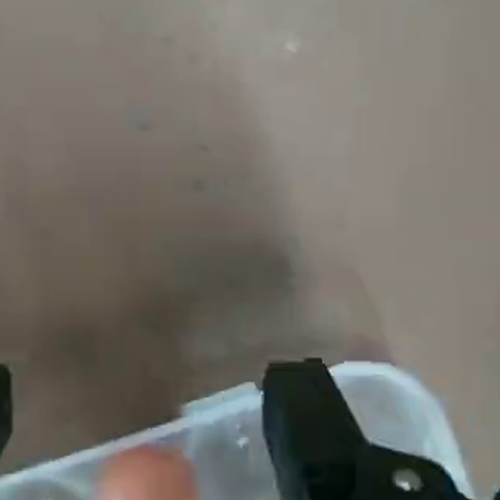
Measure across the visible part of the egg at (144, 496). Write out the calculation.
Actual size ≈ 4.1 cm
Opposite edges: (97, 496), (198, 496)
Apparent size = 198 − 97 = 101 px
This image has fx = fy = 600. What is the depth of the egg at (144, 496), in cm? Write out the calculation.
Depth = focal length × actual size ÷ apparent size = 600 × 4.1 ÷ 101 = 24.4 cm
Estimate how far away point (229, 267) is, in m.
0.265
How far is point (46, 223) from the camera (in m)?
0.268
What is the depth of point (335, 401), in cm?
11.5
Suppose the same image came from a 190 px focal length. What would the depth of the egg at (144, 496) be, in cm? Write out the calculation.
Depth = focal length × actual size ÷ apparent size = 190 × 4.1 ÷ 101 = 7.7 cm
